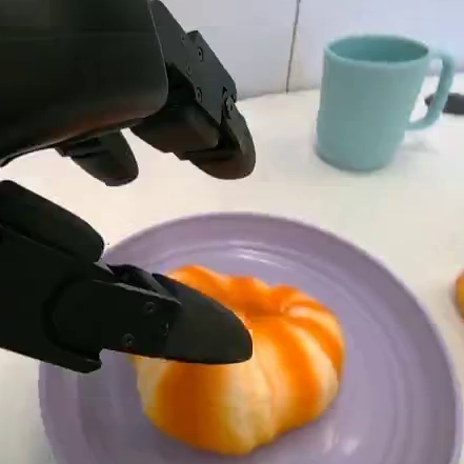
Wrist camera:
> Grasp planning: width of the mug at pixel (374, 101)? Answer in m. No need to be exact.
0.10 meters.
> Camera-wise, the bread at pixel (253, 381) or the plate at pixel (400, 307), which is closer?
The bread.
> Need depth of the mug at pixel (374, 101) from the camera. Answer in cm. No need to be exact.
31 centimeters.
